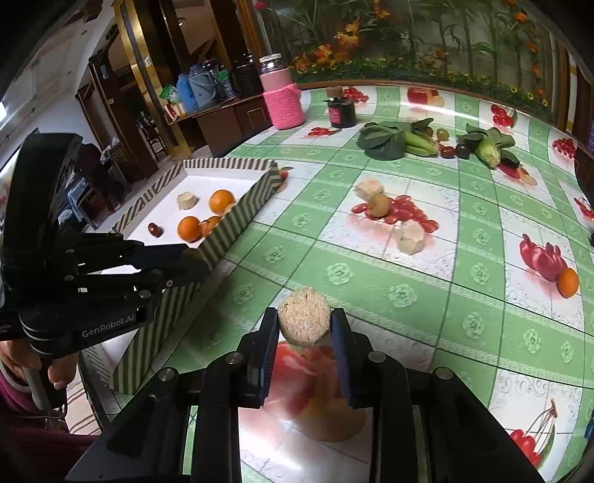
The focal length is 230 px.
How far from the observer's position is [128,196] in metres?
2.70

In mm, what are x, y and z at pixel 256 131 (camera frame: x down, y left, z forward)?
(-304, 114, 491)

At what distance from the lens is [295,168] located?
0.33 meters

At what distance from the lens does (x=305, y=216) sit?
25.4 centimetres

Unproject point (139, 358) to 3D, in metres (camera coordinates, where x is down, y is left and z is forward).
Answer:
(0.093, 0.148, 0.153)

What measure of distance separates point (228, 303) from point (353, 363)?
0.15 metres

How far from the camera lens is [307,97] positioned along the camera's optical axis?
1.773 feet

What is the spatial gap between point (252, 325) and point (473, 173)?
34.9cm

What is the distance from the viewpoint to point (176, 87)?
121.8 centimetres

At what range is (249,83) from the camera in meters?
1.11

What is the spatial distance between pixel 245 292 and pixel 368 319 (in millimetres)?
109

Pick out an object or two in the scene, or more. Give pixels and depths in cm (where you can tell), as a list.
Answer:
- beige cut fruit chunk (304,316): 11.1 cm
- kiwi (379,204): 21.4 cm
- orange (568,282)

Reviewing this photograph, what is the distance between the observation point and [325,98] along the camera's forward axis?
0.52m

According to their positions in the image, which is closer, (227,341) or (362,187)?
(227,341)

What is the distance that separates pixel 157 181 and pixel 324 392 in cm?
40.3

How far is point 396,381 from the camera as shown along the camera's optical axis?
0.06 metres

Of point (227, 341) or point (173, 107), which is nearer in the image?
point (227, 341)

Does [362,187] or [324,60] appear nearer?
[362,187]
